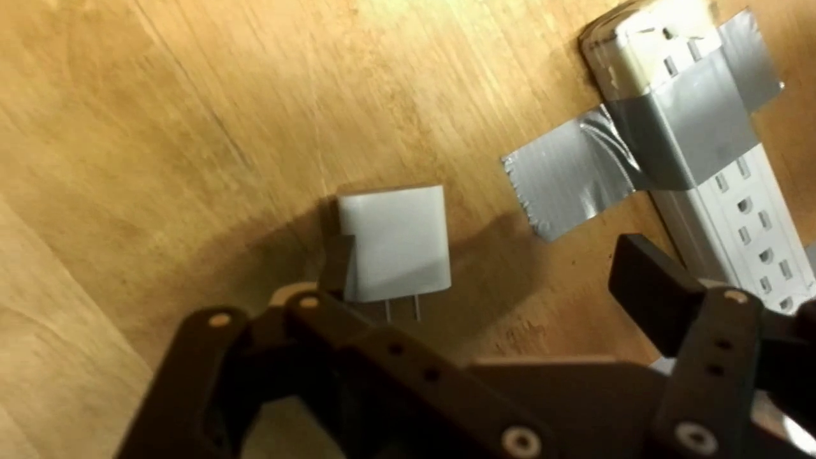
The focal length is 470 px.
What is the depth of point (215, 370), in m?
0.089
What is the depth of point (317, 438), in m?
0.215
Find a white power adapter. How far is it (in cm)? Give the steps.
Pixel: (398, 242)
Edge pixels: (389, 190), (398, 297)
Size in the image = sqrt((398 - 389)^2 + (297 - 190)^2) = 107 px
Physical size: about 4.4 cm
Distance = focal length * physical size / size in the image = 470 * 4.4 / 107 = 19.3 cm
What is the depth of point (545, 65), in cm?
21.2
